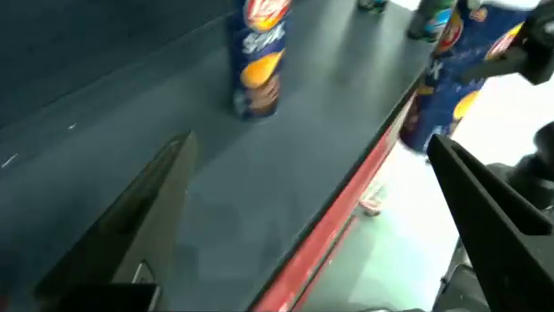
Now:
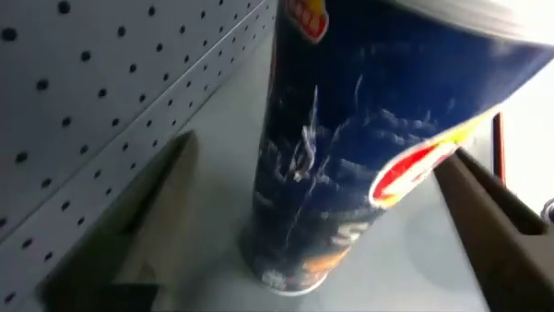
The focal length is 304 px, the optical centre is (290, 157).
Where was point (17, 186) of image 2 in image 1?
[145, 38]
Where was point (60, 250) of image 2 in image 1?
[151, 82]
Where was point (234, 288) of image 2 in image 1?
[225, 113]
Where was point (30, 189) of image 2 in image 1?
[149, 42]
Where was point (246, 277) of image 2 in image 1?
[232, 110]
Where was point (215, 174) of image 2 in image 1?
[229, 70]
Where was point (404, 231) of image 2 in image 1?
[323, 111]
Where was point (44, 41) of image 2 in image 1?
out of view
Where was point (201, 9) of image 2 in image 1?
out of view
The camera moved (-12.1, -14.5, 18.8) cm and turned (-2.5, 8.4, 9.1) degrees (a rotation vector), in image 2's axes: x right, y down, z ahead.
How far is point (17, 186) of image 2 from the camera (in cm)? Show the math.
Same point in image 1: (145, 38)
Lens distortion: small
Corrected for the turn = (145, 38) rotated by (2.5, -8.4, -9.1) degrees = (62, 42)
Shift in y = 42 - 186 = -144 px
Pixels from centre = 42 - 157 = -115 px
Depth = (focal length * move down - pixels from centre * move ahead) / shift = (304 * (-14.5) - (-115) * 18.8) / (-144) = (-4408 - (-2162)) / (-144) = -2246 / (-144) = 15.6 cm
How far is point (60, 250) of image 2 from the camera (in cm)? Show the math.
Same point in image 1: (151, 82)
Lens distortion: small
Corrected for the turn = (151, 82) rotated by (2.5, -8.4, -9.1) degrees = (78, 90)
Shift in y = 90 - 250 = -160 px
Pixels from centre = 90 - 157 = -67 px
Depth = (focal length * move down - pixels from centre * move ahead) / shift = (304 * (-14.5) - (-67) * 18.8) / (-160) = (-4408 - (-1259.6)) / (-160) = -3148.4 / (-160) = 19.7 cm
